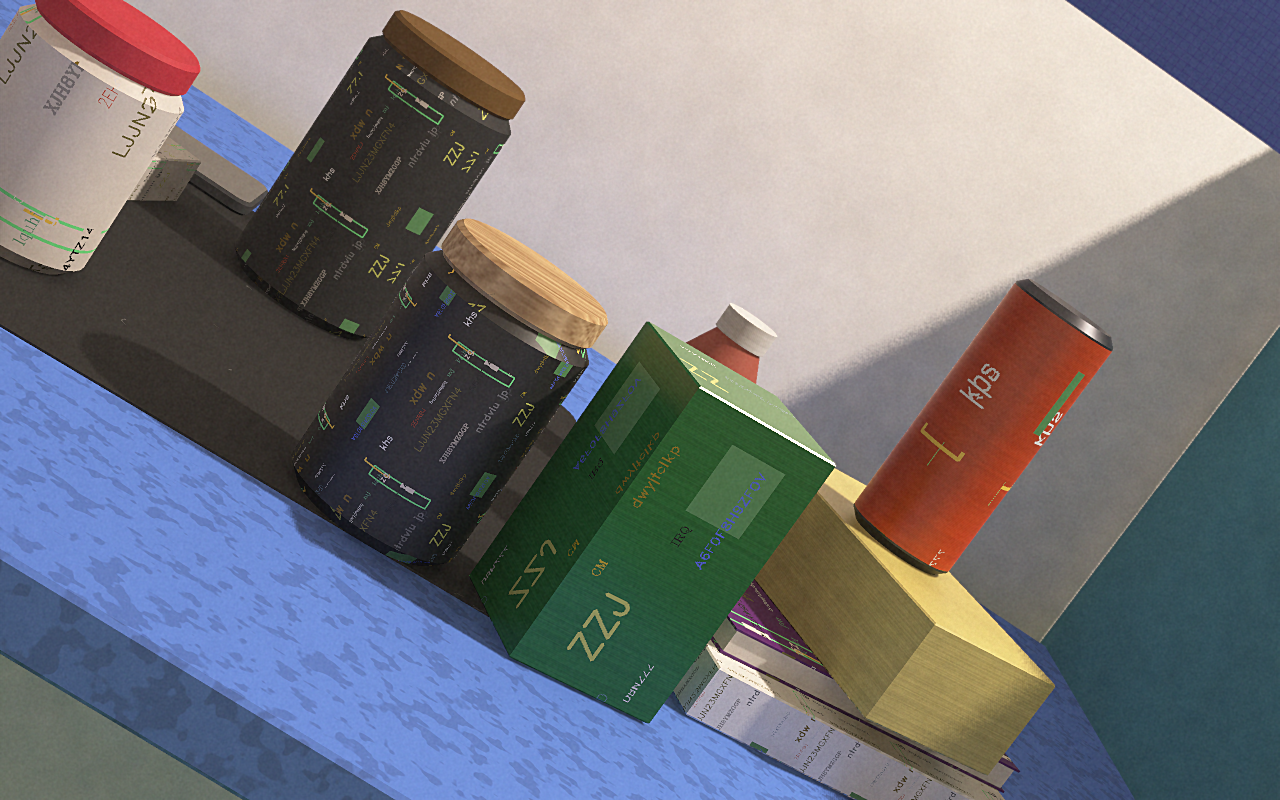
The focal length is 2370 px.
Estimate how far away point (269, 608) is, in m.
0.808
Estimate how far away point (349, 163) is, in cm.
114.9
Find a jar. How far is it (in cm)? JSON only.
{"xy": [378, 176], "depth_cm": 114.8}
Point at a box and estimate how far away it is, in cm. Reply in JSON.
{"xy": [901, 635], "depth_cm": 100.2}
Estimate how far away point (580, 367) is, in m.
0.928
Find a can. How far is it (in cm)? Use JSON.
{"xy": [982, 427], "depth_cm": 104.9}
